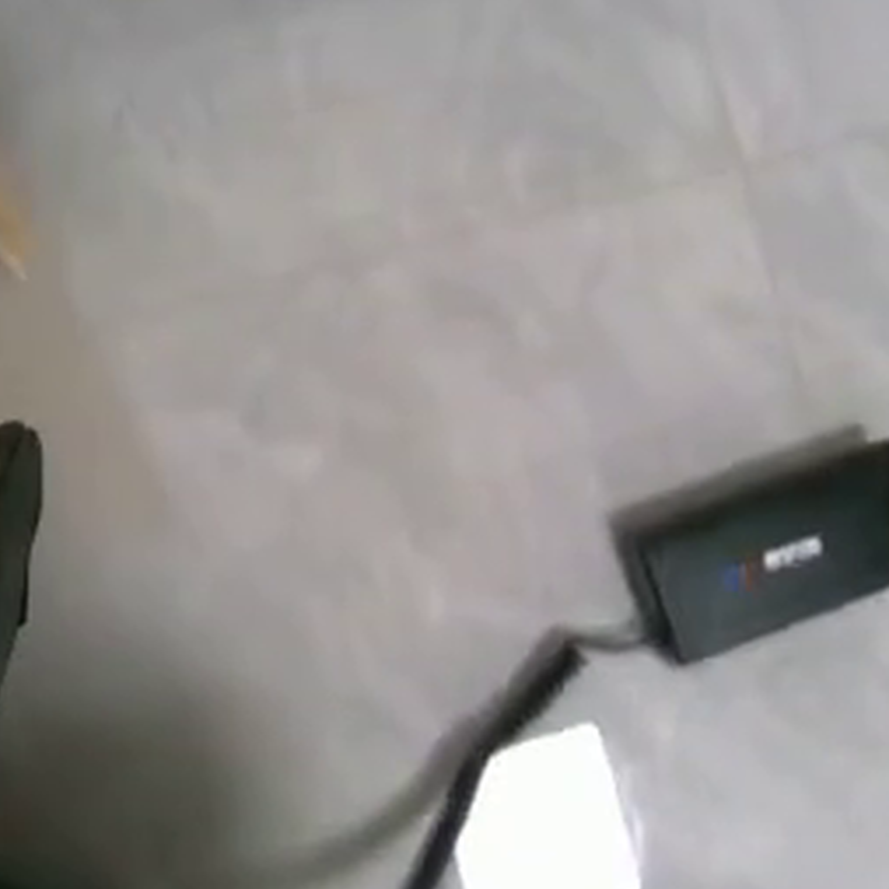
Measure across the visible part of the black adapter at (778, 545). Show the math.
Physical span ~ 10.9 cm
Opposite edges: (749, 467), (805, 618)
Span in the image = sqrt((805 - 749)**2 + (618 - 467)**2) = 161 px
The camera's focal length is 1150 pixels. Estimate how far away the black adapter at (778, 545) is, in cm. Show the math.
Distance = focal length * physical span / span in the image = 1150 * 10.9 / 161 = 77.9 cm
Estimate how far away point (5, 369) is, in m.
0.765
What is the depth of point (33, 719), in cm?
75.5
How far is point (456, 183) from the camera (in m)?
0.798
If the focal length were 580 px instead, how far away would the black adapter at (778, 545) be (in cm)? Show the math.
Distance = focal length * physical span / span in the image = 580 * 10.9 / 161 = 39.3 cm
